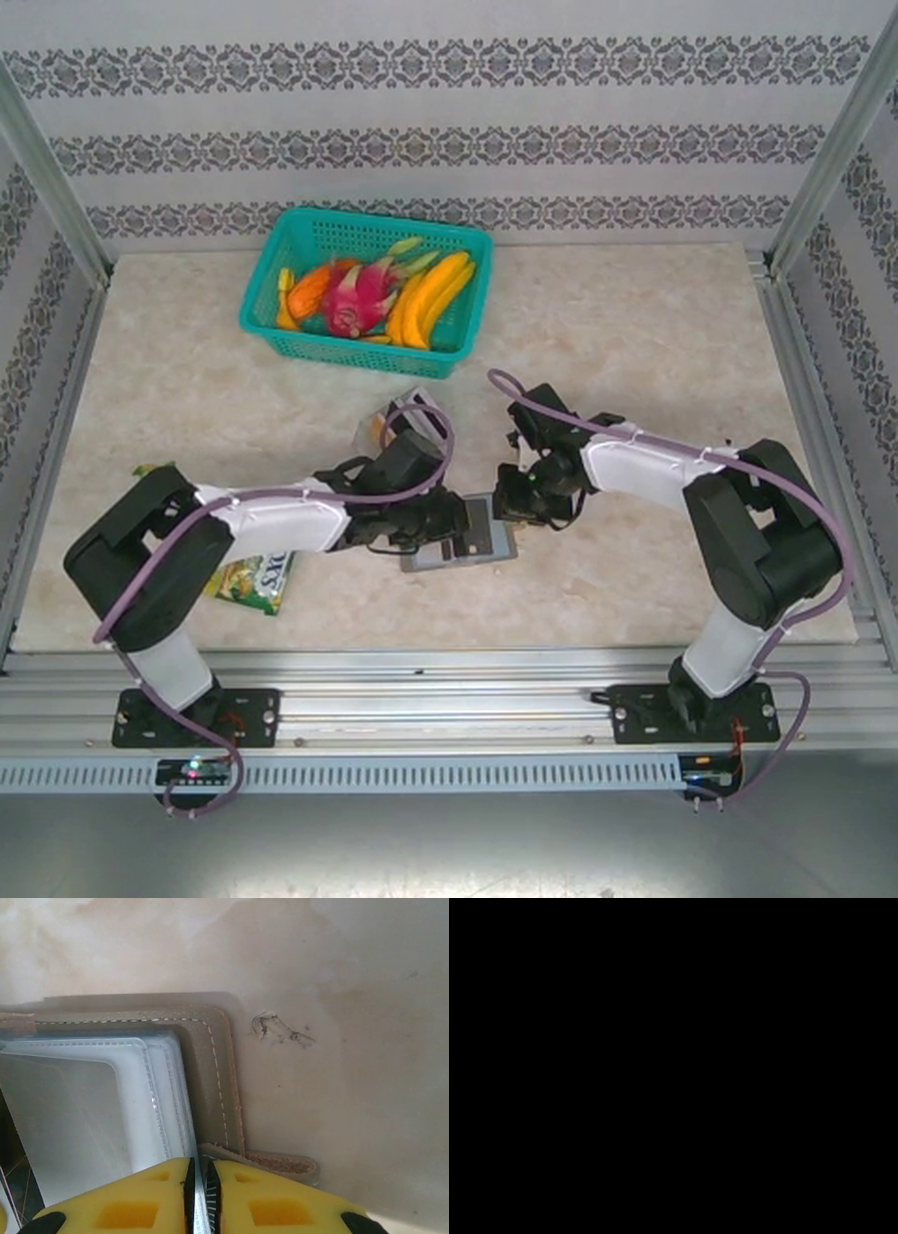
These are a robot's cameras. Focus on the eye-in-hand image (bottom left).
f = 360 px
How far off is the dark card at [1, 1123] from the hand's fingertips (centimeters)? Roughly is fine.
approximately 8 centimeters
